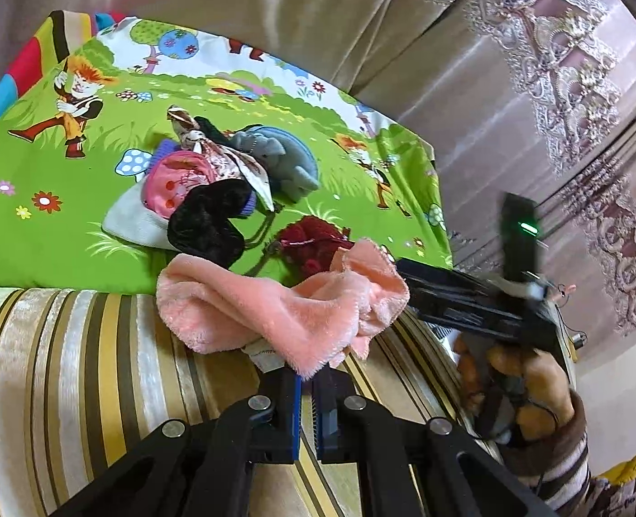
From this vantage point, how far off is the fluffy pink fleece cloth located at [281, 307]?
~11.7 cm

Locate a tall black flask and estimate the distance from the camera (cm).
I can't answer that: there isn't a tall black flask in the photo.

